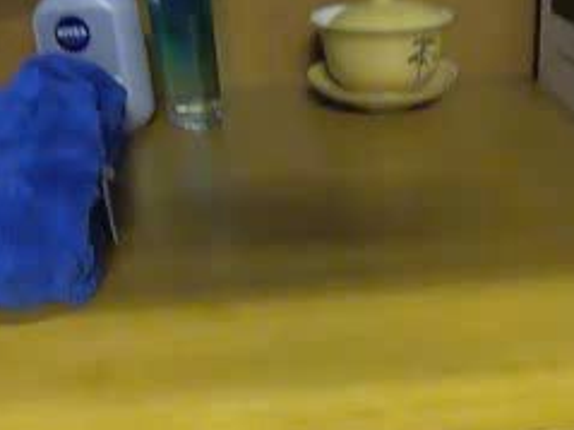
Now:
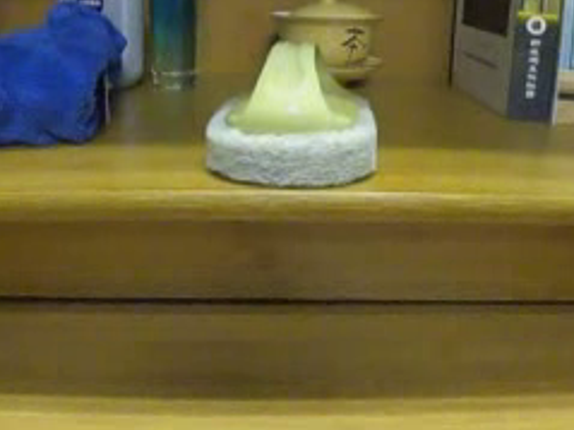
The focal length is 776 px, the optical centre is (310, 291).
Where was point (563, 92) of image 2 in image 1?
out of view
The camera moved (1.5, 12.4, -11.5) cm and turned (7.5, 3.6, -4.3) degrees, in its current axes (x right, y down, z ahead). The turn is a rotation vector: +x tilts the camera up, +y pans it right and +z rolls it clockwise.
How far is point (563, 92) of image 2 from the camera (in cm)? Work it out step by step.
Same point in image 1: out of view, so can't triangulate
Depth ≈ 49.1 cm
